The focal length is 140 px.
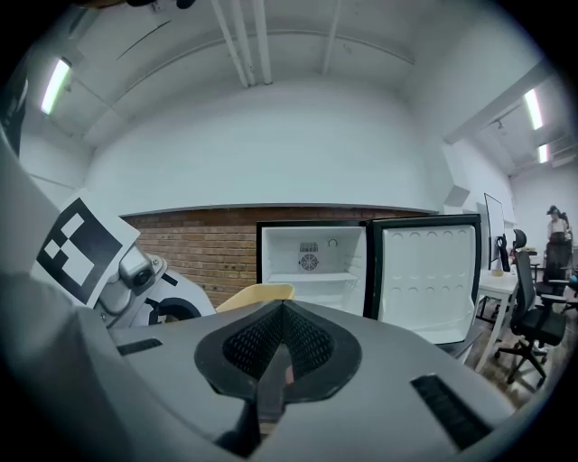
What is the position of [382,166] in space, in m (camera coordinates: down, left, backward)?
(-0.525, -0.762, -0.916)

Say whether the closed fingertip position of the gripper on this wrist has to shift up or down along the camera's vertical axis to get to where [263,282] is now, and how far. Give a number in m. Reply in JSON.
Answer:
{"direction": "down", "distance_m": 0.135}

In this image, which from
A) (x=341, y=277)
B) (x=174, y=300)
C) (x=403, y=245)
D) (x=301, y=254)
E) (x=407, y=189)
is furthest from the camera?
(x=407, y=189)

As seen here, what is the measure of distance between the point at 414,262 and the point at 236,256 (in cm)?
105.6

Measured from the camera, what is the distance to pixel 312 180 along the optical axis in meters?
0.907

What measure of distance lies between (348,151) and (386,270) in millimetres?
937

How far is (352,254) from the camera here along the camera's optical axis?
0.545 metres

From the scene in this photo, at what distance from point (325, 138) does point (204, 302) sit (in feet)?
3.933

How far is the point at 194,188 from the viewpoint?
0.917 meters

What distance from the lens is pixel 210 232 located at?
1.023 m

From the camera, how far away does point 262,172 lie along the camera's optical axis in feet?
2.992

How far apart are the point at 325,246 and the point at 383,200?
65.9 cm

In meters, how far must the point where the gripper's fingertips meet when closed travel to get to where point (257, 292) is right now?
0.159

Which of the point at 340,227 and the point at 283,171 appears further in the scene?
the point at 283,171

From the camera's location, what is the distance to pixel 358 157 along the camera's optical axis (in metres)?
0.919

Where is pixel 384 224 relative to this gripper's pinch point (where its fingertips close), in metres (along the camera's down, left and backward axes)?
(-0.076, -0.323, -0.289)

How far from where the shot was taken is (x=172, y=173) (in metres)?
0.932

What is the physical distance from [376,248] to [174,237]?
4.762 ft

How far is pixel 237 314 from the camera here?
0.077 metres

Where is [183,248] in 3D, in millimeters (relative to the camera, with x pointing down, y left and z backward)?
(152, 908, -1012)

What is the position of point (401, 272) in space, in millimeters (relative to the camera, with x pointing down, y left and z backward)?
(134, -370, -361)

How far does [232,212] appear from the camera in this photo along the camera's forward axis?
40.72 inches

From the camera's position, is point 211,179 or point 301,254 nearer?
point 301,254

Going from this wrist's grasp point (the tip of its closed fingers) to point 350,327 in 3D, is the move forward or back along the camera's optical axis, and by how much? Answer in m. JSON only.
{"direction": "back", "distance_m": 0.046}

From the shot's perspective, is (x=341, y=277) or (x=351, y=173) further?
(x=351, y=173)

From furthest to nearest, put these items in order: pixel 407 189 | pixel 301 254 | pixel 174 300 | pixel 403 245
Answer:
pixel 407 189, pixel 301 254, pixel 403 245, pixel 174 300

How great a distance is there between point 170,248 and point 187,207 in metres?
0.469
